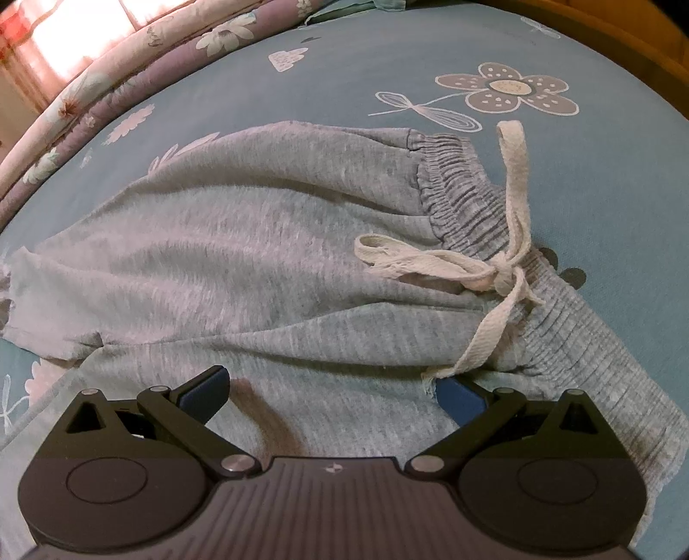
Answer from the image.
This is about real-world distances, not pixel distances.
The distance of the point at (444, 180) from the point at (484, 418) is about 14.1 cm.
In this image, the depth of the point at (545, 156) is roughly 19.5 cm.
The distance from the camera to the point at (479, 206) comes out to 14.7 cm.
The point at (249, 420) is at a depth of 15.3 cm.
Along the camera's viewing axis, the point at (284, 31) is 60.1 cm out.
Seen from the camera, the point at (107, 409) lies at a depth of 6.6 cm.
Between the point at (444, 180) and the point at (484, 418), the one that lies farther from the camera is the point at (444, 180).
The direct distance between the point at (107, 409) and the point at (284, 31) works out to 88.7 cm.
